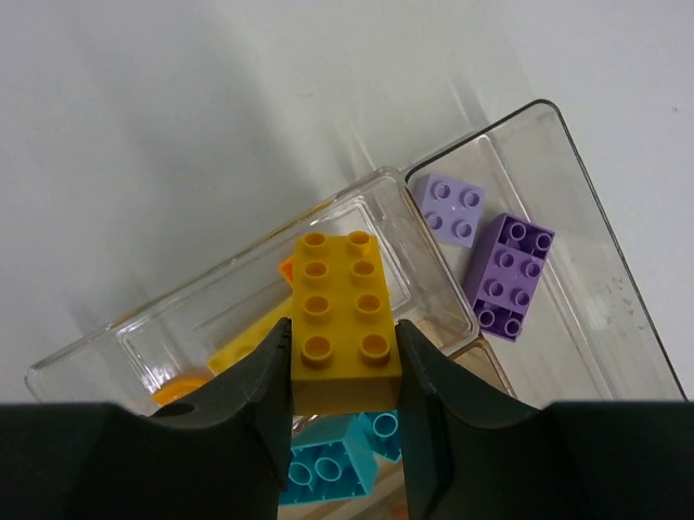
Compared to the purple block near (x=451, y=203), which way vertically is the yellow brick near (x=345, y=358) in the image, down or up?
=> Down
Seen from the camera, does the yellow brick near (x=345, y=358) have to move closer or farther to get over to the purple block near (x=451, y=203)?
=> Farther
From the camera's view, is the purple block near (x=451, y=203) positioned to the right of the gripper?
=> Yes
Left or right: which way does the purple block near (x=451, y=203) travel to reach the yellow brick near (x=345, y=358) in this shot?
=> Left
